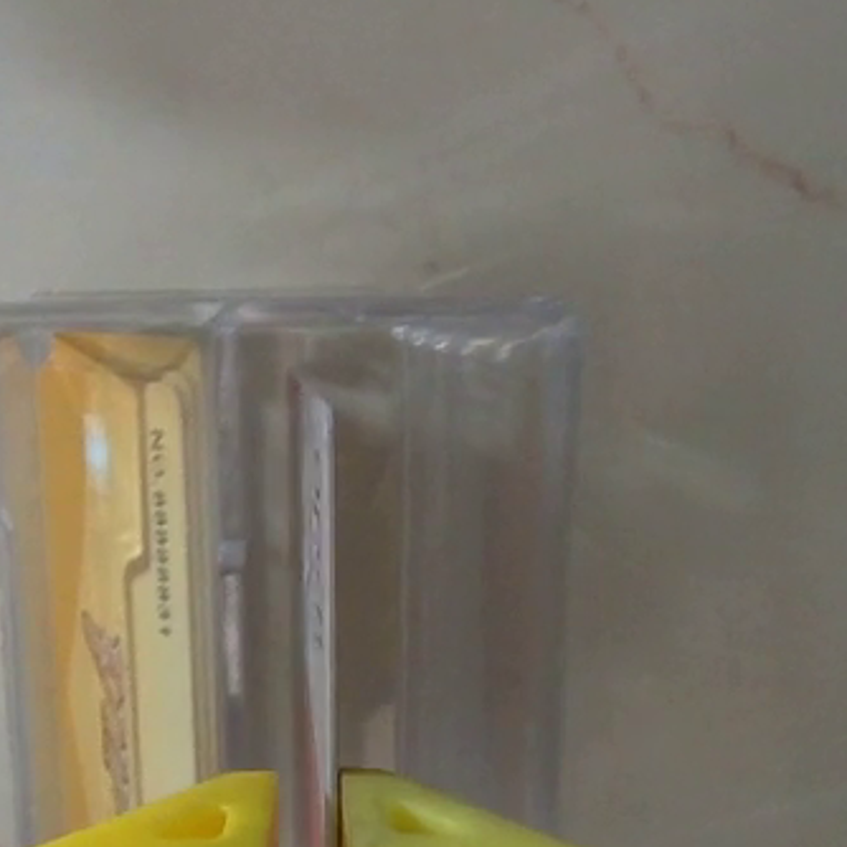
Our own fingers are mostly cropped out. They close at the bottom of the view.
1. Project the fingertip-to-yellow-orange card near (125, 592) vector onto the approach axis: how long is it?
~1.4 inches
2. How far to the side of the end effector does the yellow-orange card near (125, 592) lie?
0.9 inches left
